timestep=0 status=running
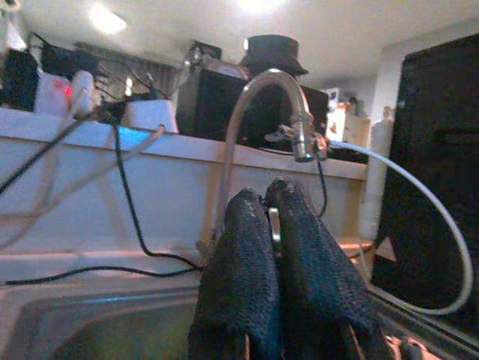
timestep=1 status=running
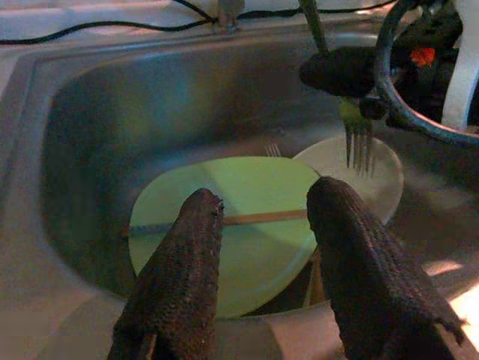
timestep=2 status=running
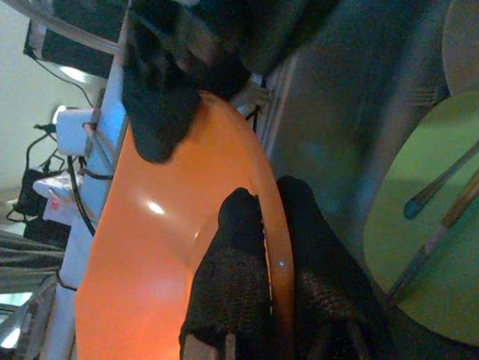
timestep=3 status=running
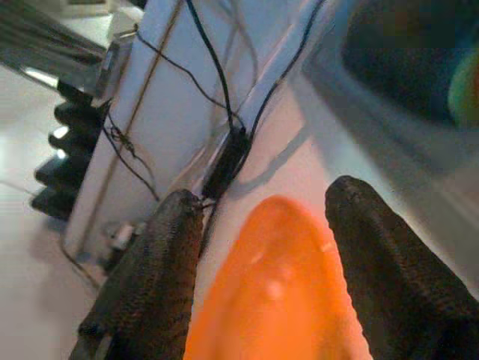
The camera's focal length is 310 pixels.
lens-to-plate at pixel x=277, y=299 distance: 208 millimetres
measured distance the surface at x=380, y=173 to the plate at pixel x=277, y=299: 108 millimetres
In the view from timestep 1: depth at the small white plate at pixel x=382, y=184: 328 millimetres
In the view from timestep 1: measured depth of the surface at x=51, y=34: 368 millimetres
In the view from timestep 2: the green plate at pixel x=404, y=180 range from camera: 358 millimetres
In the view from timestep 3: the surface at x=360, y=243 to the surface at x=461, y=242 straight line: 63 millimetres
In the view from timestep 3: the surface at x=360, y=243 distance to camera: 79 millimetres
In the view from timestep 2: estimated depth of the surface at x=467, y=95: 298 millimetres
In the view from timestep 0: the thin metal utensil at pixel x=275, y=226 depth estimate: 77 millimetres
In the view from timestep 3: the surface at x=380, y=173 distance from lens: 177 millimetres
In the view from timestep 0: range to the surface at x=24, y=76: 433 millimetres
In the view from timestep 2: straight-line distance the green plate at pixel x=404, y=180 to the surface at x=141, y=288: 312 millimetres
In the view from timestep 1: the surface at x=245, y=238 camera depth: 319 millimetres
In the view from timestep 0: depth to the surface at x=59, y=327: 347 millimetres
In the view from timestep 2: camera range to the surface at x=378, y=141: 421 millimetres
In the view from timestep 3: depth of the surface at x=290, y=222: 226 millimetres
